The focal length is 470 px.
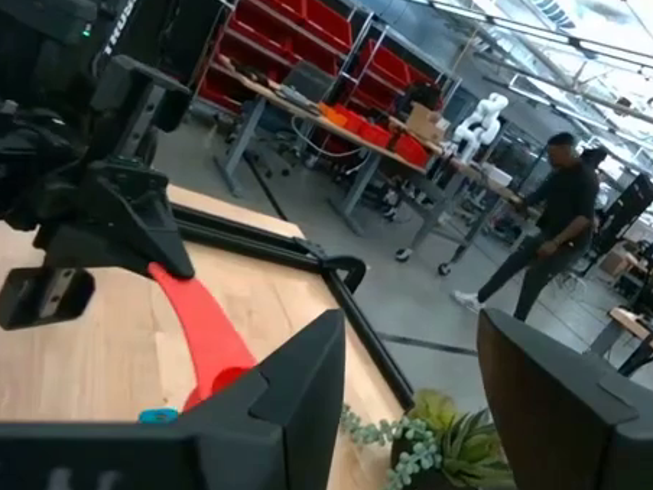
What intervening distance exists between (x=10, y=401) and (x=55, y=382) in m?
0.034

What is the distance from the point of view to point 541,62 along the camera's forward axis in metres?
4.925

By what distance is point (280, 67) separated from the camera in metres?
3.835

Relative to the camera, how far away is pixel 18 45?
0.297 m

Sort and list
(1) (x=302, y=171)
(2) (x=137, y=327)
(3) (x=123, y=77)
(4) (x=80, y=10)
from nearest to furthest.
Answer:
(3) (x=123, y=77), (4) (x=80, y=10), (2) (x=137, y=327), (1) (x=302, y=171)

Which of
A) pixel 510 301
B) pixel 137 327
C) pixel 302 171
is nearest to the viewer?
pixel 137 327

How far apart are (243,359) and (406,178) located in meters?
3.758

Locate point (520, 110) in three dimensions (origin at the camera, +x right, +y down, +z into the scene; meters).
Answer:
(2.170, -1.497, 5.026)

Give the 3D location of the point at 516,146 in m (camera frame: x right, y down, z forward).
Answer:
(2.086, -1.075, 4.948)

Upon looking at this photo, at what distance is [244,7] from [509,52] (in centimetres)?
295.1

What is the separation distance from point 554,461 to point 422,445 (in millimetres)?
389

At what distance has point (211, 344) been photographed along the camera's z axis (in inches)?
9.60

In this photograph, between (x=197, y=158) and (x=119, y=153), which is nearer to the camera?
(x=119, y=153)

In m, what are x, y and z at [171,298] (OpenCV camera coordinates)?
(-0.081, 0.028, 0.253)

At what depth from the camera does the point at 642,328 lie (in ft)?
6.790

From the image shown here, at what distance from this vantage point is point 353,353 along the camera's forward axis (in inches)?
24.63

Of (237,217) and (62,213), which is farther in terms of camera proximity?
(237,217)

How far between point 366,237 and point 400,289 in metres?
0.734

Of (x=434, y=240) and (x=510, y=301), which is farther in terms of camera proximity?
(x=434, y=240)

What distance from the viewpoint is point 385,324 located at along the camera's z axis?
263.2 cm

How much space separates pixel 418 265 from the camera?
3806mm

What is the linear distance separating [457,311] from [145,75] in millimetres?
3292

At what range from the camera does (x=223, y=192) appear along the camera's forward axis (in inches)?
121.52
